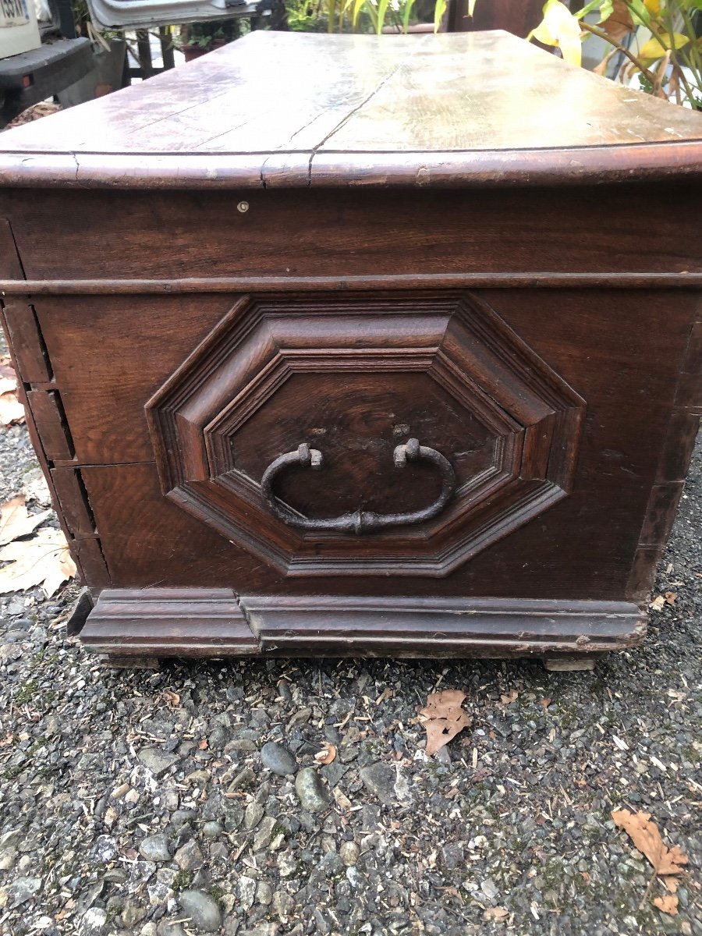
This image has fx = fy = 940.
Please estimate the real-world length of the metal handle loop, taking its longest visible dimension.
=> 0.168 m.
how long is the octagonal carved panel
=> 0.370 m.
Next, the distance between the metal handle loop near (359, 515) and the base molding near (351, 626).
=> 0.117 m.
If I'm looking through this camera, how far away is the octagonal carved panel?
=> 0.817 m.
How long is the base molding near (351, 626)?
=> 0.529 m.
